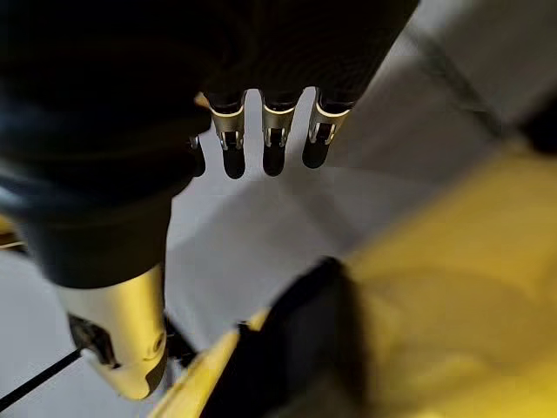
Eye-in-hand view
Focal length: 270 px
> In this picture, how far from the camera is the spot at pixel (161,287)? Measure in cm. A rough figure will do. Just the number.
9
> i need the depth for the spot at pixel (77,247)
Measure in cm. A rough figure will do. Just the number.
6
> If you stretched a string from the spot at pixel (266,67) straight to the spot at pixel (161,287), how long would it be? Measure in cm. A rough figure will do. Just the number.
7
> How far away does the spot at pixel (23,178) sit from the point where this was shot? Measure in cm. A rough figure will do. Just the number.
6
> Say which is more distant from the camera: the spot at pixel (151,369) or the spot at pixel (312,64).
spot at pixel (151,369)
